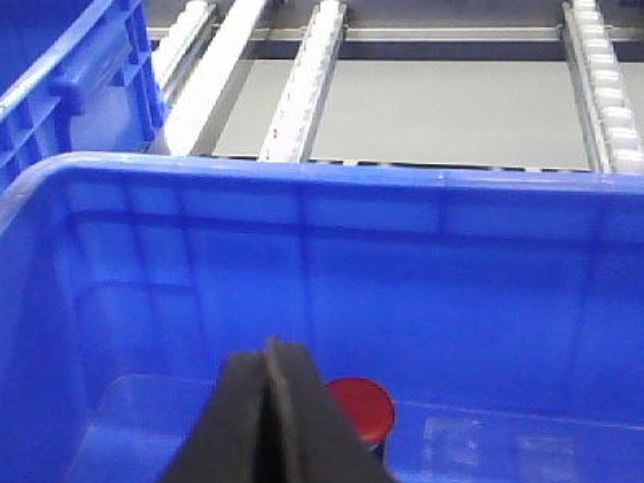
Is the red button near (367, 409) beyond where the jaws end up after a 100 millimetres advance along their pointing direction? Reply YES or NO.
YES
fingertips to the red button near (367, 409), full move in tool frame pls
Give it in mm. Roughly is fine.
right: 51, down: 157, forward: 218
